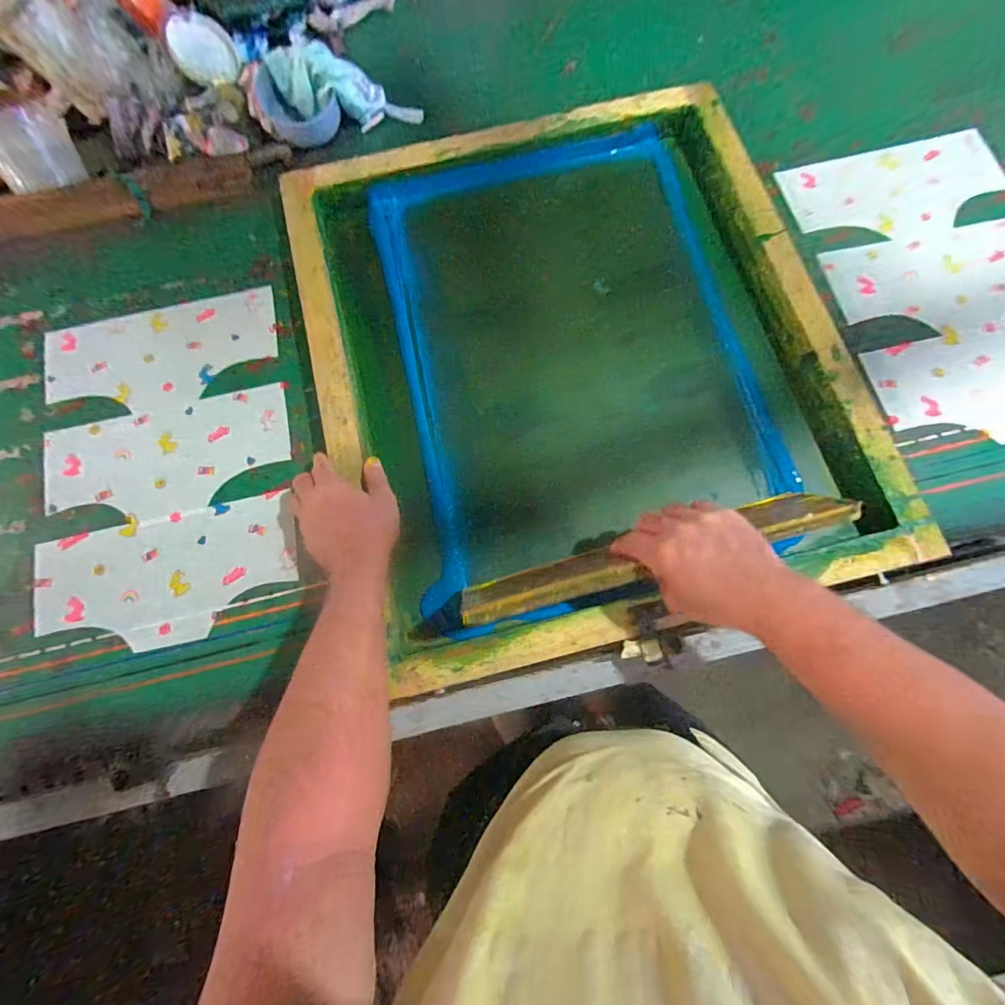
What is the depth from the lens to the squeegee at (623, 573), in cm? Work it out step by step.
Edge pixels: (459, 611), (847, 500)
Actual size parallel to the image plane ≈ 41.3 cm
Size in pixels = √((847 - 459)² + (611 - 500)²) = 404 px
Focal length ≈ 460 px
Distance from the camera = focal length × actual size / size in pixels = 460 × 41.3 / 404 = 47.0 cm
